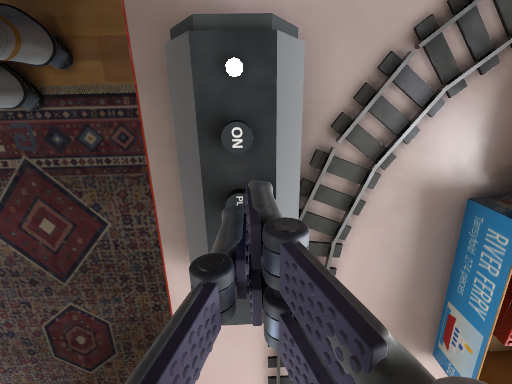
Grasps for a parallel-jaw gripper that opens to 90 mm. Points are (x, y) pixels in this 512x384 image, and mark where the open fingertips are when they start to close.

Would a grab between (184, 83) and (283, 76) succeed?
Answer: No

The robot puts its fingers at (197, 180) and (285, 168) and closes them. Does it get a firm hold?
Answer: No

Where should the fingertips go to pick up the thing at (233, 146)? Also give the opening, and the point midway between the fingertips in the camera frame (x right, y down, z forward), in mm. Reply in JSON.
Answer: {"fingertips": [[203, 131], [272, 141]], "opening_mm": 38, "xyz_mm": [-10, -31, 152]}

